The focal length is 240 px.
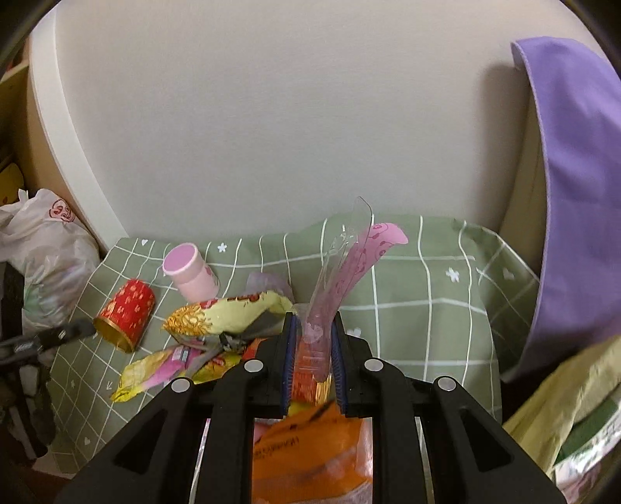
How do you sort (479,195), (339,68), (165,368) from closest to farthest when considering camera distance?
(339,68), (165,368), (479,195)

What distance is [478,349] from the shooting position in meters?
0.163

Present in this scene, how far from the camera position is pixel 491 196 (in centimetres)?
19.9

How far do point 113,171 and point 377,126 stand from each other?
0.390 metres

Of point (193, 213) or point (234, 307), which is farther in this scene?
point (193, 213)

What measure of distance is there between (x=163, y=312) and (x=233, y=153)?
0.221m

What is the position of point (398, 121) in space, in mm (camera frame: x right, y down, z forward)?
(79, -124, 177)

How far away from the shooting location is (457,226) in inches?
7.92

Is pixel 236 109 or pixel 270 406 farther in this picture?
pixel 236 109

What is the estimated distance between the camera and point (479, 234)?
0.193 m

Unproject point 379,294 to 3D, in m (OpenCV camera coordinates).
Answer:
(0.058, 0.028, 0.195)

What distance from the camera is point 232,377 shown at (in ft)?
0.229

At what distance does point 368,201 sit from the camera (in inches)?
9.59

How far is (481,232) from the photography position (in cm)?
19.1

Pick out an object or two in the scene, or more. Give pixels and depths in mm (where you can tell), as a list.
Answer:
- purple fabric [575,175]
- clear-and-pink plastic wrapper [349,264]
- pale wall [272,116]: 197 mm
- orange packet [307,450]
- white plastic bag [43,240]

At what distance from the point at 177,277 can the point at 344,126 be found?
0.228 metres

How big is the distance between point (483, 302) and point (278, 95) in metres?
0.293

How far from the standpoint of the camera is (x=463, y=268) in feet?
0.609
